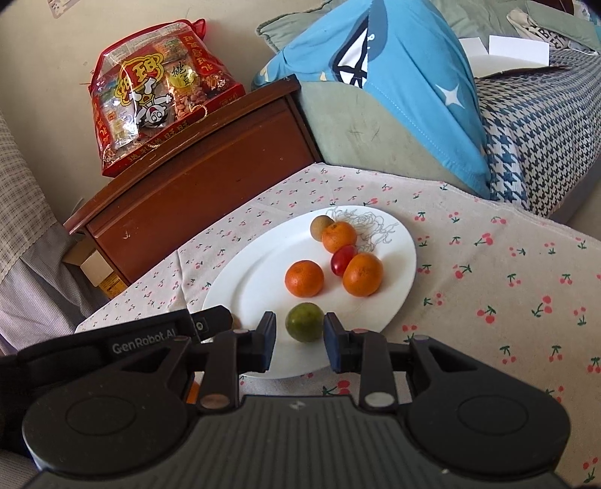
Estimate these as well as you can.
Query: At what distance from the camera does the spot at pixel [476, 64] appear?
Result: I'd say 48.5 cm.
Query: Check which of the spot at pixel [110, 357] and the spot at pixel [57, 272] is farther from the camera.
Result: Probably the spot at pixel [57, 272].
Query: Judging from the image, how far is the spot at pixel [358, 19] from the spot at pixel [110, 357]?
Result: I get 31.8 cm.
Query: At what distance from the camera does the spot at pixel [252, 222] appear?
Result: Its depth is about 40.1 cm.
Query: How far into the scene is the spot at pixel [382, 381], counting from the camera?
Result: It's 6.4 cm away.
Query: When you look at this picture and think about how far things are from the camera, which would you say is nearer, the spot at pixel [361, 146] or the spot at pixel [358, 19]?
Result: I'd say the spot at pixel [358, 19].
